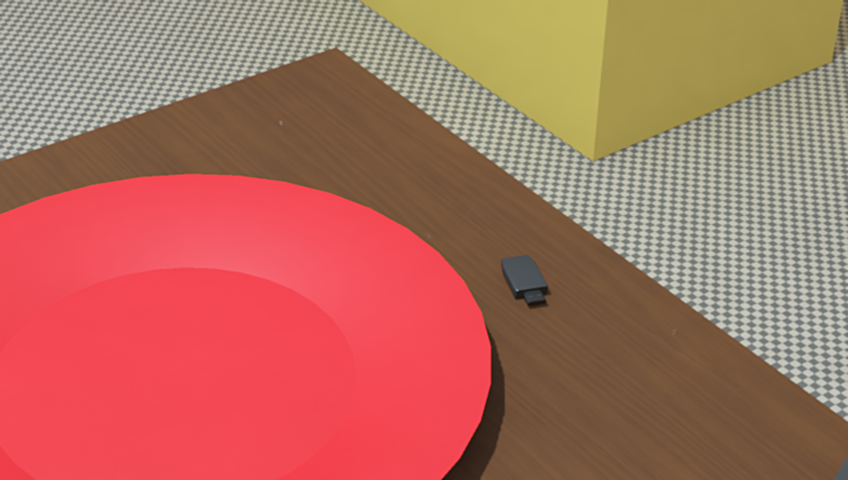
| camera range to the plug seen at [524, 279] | 69 cm |
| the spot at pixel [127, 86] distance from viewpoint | 258 cm |
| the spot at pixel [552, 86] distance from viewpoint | 244 cm |
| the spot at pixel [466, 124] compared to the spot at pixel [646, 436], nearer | the spot at pixel [646, 436] |
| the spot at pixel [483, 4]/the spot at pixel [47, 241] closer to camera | the spot at pixel [47, 241] |
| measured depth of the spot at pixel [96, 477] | 60 cm |
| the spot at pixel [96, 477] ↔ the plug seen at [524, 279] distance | 20 cm |
